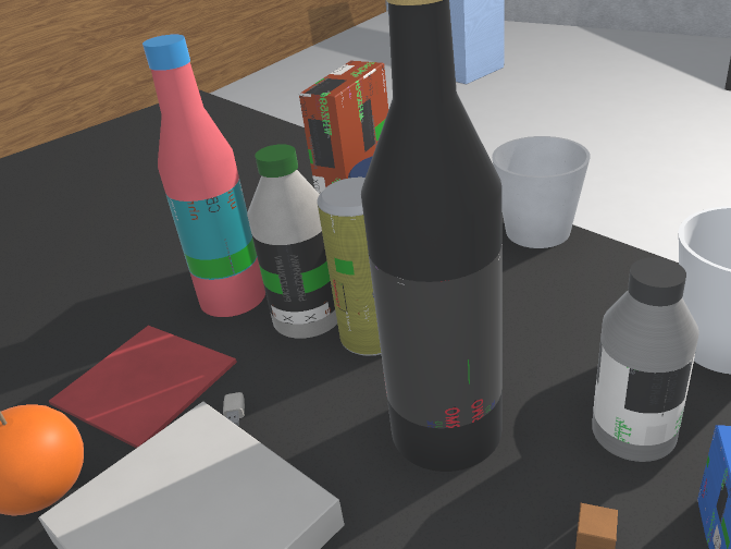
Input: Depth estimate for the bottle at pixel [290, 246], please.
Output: approximately 528mm
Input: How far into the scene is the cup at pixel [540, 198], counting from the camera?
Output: approximately 610mm
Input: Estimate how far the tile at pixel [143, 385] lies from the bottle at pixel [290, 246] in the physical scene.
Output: approximately 159mm
